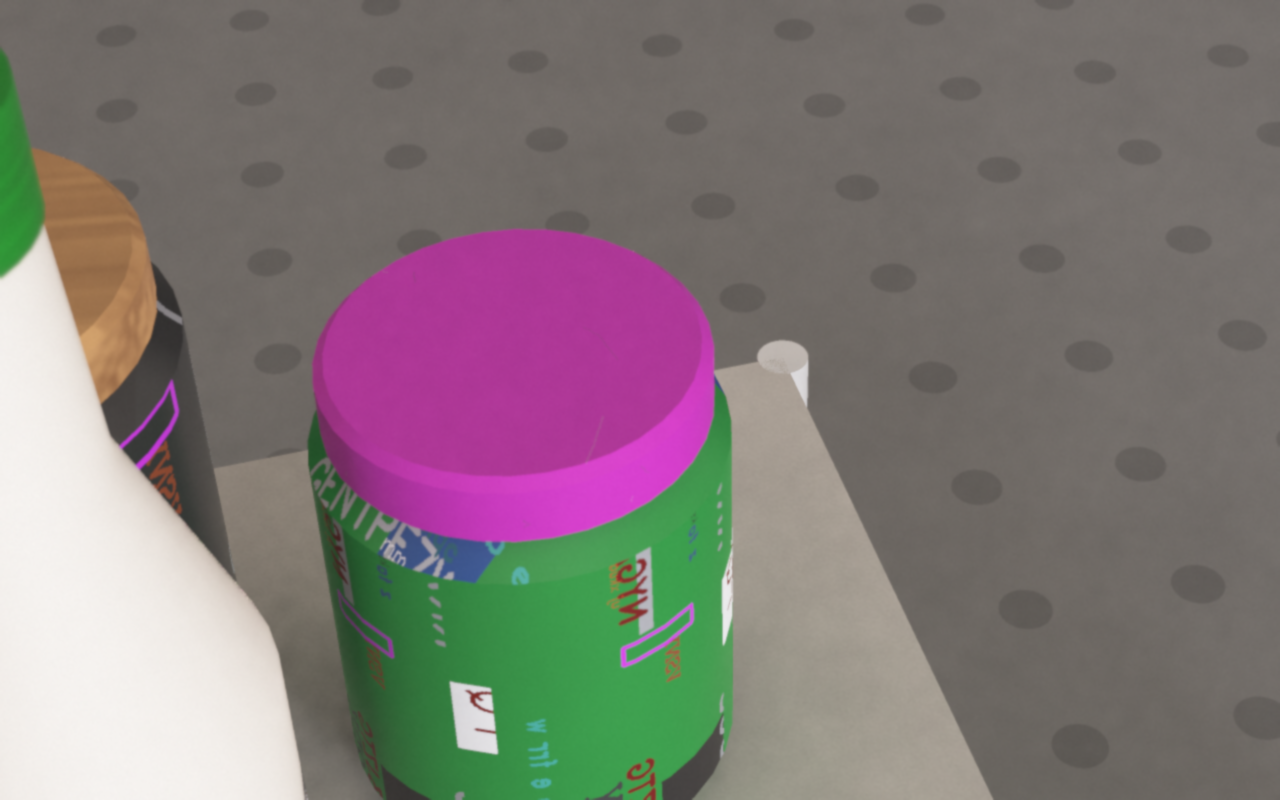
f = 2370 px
The camera is separated from the jar seen at x=527, y=522 by 0.388 meters.
The camera is separated from pixel x=174, y=144 by 1.006 meters.
The camera is separated from pixel x=777, y=427 by 0.538 meters.
The camera is separated from pixel x=1197, y=291 by 0.913 meters.
The camera is separated from pixel x=397, y=62 by 1.047 meters.
The camera is separated from pixel x=794, y=703 by 0.477 meters.
The nearer to the camera, of pixel x=444, y=647 and pixel x=1209, y=172, is pixel x=444, y=647.
